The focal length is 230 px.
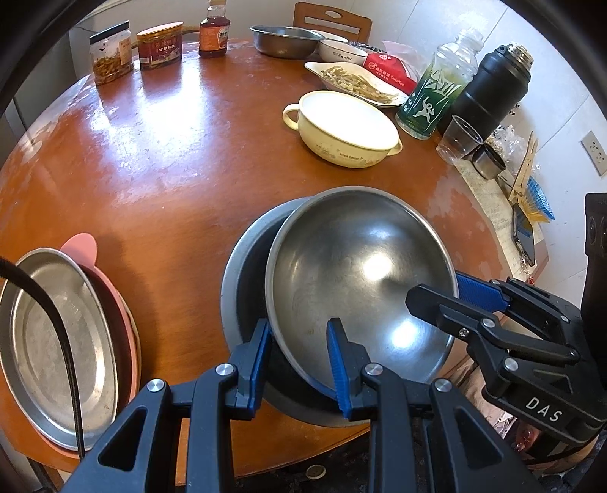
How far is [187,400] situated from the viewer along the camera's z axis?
64mm

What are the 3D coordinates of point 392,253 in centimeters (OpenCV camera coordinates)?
(6.1, -0.8, 14.7)

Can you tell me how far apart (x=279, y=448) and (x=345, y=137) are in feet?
0.845

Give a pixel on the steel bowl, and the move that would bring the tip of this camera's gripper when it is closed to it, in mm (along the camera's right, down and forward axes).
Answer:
(357, 281), offset (37, -24, 19)

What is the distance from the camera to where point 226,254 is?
0.170m

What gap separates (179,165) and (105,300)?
149 mm

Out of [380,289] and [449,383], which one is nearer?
[449,383]

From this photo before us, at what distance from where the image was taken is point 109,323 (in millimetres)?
99

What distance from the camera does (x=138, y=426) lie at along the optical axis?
0.152 ft

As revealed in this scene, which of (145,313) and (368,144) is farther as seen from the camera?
(368,144)

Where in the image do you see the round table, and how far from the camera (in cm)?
(152, 171), 18.2 cm

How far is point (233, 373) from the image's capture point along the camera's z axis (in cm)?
7.5

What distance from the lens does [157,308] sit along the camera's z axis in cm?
14.2

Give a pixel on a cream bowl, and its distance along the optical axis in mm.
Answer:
[345, 129], 194 mm

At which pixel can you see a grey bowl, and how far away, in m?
(243, 273), 0.115 m

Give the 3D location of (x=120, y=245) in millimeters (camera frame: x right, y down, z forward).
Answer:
(-150, -16, 150)

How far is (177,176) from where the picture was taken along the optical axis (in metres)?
0.186

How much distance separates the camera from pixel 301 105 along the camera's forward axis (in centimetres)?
19.5

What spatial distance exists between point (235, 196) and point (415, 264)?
0.154m

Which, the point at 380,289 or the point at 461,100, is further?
the point at 461,100

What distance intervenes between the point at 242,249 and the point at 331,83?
31.4cm

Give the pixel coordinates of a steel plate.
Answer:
(46, 334)
